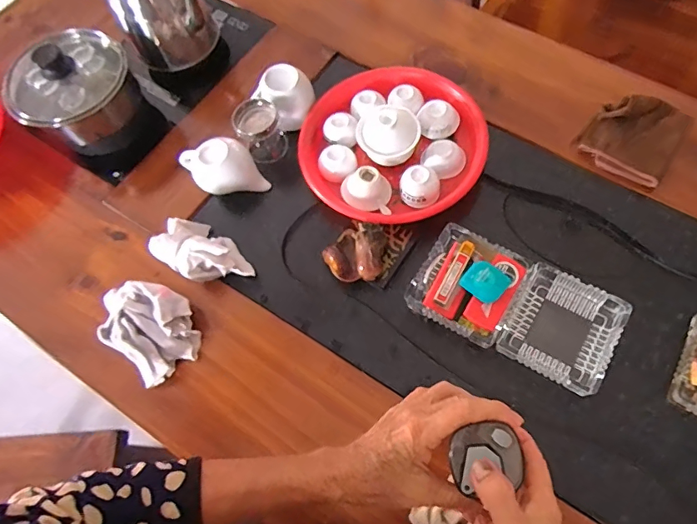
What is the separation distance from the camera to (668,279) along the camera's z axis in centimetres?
54.1

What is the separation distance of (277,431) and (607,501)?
1.256 ft

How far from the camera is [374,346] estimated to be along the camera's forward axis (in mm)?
573

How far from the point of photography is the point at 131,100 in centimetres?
73.7

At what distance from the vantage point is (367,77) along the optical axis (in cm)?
70.4

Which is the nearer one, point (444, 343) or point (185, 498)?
point (185, 498)

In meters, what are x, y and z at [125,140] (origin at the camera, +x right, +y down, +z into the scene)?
(-0.325, -0.179, 0.764)

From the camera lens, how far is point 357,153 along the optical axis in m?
0.687

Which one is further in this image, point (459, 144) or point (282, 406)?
point (459, 144)

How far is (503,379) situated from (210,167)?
461 millimetres

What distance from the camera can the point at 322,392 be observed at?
58.9 cm

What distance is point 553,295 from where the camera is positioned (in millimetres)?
548

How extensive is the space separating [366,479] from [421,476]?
0.040m

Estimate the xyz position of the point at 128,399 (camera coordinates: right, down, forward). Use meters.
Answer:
(-0.259, 0.167, 0.603)

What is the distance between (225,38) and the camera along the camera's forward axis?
0.841m

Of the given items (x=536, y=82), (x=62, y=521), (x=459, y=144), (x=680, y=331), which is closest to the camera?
(x=62, y=521)

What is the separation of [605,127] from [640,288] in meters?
0.229

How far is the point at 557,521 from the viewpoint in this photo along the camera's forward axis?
0.991 feet

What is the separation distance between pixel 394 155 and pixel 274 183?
0.589 feet

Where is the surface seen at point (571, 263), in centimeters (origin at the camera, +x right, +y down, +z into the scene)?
(29.2, 0.3, 57.5)

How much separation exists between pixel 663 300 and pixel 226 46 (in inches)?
30.88

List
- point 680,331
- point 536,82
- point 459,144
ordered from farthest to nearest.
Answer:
point 536,82 → point 459,144 → point 680,331
